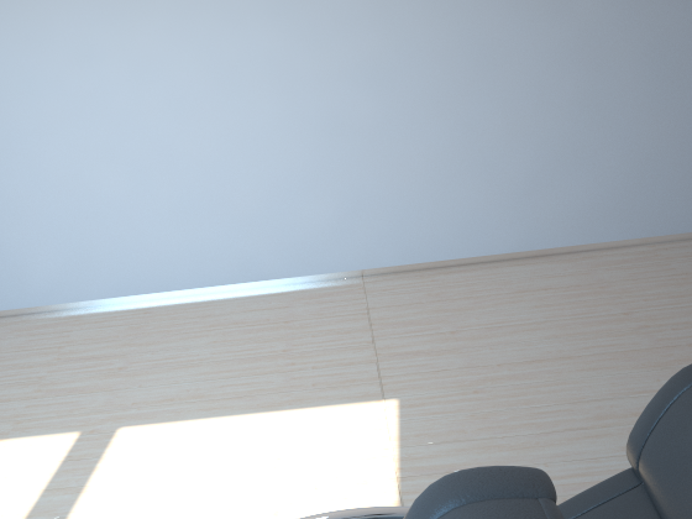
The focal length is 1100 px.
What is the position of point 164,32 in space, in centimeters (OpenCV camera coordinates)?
(-102, -128, 614)

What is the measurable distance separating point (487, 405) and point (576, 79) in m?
2.47

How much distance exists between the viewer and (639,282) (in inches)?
233

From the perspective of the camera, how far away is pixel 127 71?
6.19 m

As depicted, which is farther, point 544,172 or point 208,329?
point 544,172

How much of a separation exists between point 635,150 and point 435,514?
546 centimetres

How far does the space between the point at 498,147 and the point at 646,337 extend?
168 cm

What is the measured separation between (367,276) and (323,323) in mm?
827

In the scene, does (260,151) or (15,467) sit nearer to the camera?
(15,467)

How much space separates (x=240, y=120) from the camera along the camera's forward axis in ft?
20.6

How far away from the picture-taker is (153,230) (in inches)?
254

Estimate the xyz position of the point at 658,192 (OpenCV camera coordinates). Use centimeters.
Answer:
(178, -39, 649)

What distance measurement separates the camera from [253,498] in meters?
3.97

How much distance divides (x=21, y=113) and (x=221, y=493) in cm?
313

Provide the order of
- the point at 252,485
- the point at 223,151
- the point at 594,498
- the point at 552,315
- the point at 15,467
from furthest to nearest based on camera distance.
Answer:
1. the point at 223,151
2. the point at 552,315
3. the point at 15,467
4. the point at 252,485
5. the point at 594,498

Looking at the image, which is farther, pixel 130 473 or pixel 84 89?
pixel 84 89

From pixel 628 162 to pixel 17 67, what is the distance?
3538mm

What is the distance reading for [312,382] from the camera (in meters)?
5.01

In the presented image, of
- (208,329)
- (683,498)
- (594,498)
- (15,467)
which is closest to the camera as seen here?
(683,498)

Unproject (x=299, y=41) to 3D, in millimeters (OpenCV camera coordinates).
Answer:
(-264, -1229, 6183)

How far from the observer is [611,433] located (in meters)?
4.22

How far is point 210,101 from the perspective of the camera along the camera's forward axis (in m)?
6.25

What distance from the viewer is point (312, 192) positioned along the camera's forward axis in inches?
253
